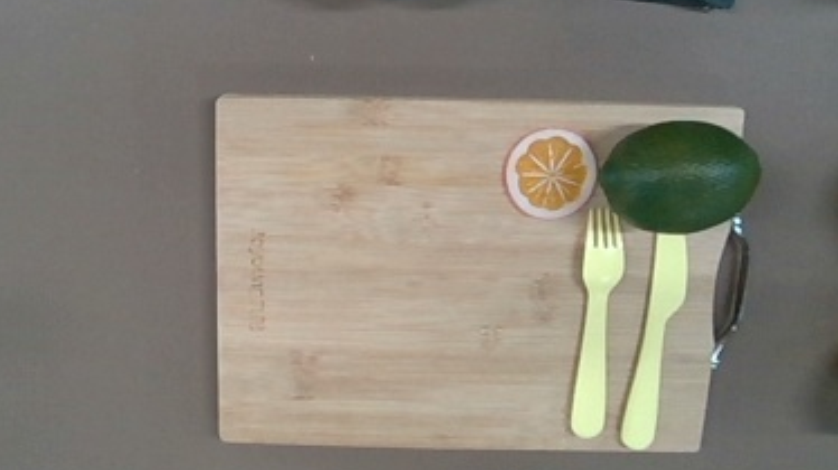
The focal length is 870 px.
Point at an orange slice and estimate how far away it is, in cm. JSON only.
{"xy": [552, 168], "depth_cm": 54.1}
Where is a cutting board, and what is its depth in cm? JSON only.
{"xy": [402, 312], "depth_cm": 56.9}
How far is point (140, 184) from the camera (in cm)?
56.7
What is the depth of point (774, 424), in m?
0.592
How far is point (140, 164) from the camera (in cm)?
56.5
